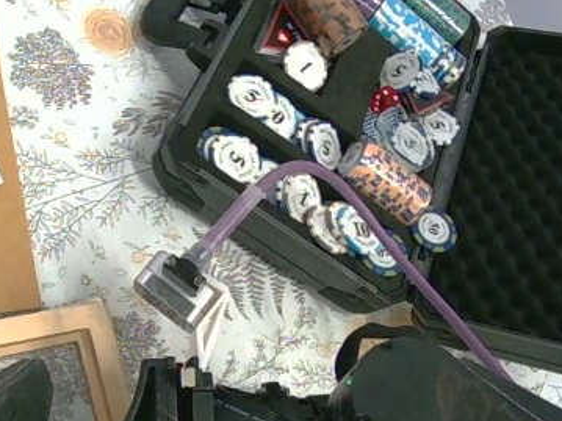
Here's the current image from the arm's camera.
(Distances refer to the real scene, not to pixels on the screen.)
measured distance pixel 523,318 to pixel 343,75:
23.3 centimeters.
range delta pixel 514,116 minus pixel 80,74:
12.7 centimeters.
distance camera to pixel 523,318:
49.8 centimeters.
pixel 118,254 distance from lens:
45.2 centimeters.
deeper object, pixel 302,122 vs pixel 33,219:
Pixel 302,122.
pixel 343,75 depth (from camera):
55.1 centimeters.
line length pixel 302,122 to pixel 118,254:
17.0 centimeters.
